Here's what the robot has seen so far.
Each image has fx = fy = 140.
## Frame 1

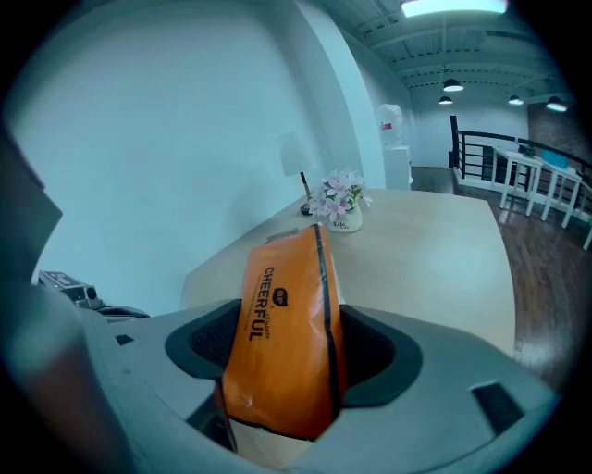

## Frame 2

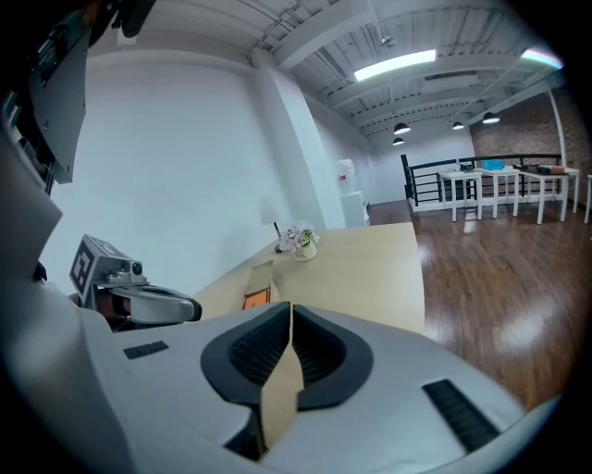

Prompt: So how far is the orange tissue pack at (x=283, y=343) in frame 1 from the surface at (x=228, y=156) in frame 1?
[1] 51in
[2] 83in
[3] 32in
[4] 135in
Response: [3] 32in

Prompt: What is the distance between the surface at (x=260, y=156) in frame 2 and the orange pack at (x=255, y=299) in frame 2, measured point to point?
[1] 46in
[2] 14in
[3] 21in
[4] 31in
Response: [1] 46in

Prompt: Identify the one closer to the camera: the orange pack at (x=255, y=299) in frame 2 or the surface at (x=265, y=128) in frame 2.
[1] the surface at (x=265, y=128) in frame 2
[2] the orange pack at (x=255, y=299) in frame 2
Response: [2] the orange pack at (x=255, y=299) in frame 2

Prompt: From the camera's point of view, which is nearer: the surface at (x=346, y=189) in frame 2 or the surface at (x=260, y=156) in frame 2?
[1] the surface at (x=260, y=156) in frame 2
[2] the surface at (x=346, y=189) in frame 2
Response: [1] the surface at (x=260, y=156) in frame 2

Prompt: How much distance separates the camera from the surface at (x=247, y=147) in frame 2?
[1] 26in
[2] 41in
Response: [2] 41in

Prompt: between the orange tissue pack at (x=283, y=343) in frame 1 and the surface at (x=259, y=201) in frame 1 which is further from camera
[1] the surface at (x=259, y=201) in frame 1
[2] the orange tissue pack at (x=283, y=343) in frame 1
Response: [1] the surface at (x=259, y=201) in frame 1

